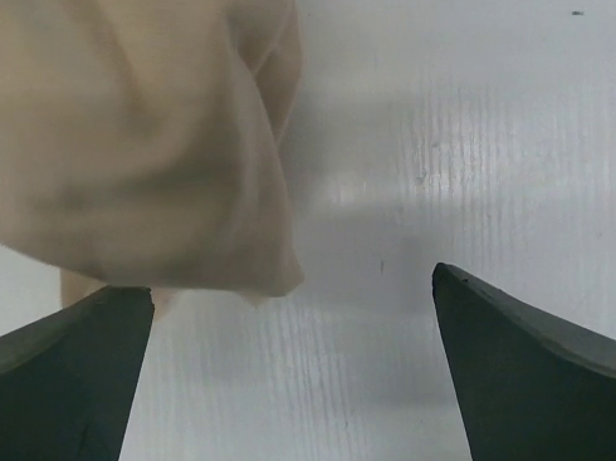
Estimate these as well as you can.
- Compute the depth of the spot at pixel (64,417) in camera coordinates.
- That's 9.2 cm.
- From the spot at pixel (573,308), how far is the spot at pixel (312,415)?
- Roughly 11.5 cm.
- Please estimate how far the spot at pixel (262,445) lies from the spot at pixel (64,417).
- Approximately 13.9 cm.
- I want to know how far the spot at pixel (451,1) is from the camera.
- The depth is 18.4 cm.
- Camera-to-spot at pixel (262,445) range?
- About 21.5 cm from the camera.
